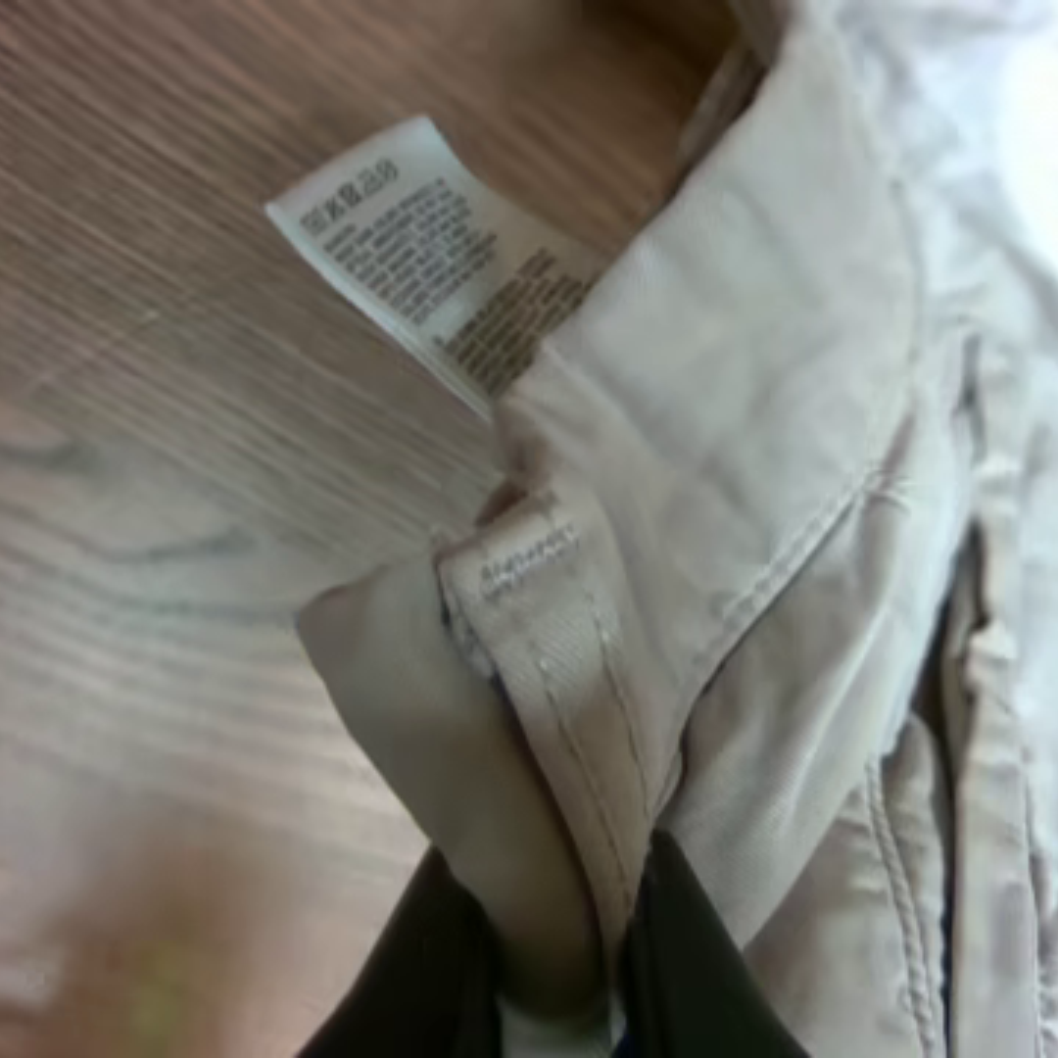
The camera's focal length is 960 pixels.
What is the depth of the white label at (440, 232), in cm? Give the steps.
True size ≈ 3.4 cm
Opposite edges: (373, 315), (481, 183)
Apparent size = √((481 − 373)² + (315 − 183)²) = 171 px
Distance from the camera = focal length × true size / apparent size = 960 × 3.4 / 171 = 19.1 cm
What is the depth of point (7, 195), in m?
0.18
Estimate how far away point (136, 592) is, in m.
0.22
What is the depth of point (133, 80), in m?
0.17
